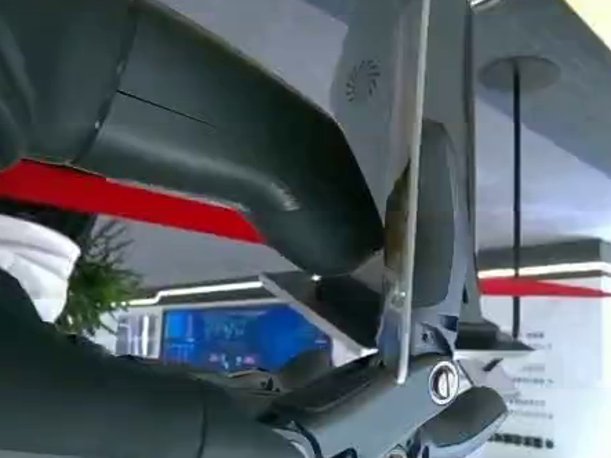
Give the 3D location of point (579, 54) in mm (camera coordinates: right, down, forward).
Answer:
(981, -626, 2053)

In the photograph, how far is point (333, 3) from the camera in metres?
1.870

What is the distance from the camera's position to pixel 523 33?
6.407 feet

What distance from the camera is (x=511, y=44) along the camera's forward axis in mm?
2021

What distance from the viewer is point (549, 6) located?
179.6cm

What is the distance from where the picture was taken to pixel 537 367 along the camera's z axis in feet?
16.442

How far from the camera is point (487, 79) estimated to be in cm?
228.0

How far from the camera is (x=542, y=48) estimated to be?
203.1 cm

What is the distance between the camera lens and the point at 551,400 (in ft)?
15.888

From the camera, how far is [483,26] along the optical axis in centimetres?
193.6

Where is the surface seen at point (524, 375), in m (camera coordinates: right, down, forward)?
(1.953, 1.310, 5.061)
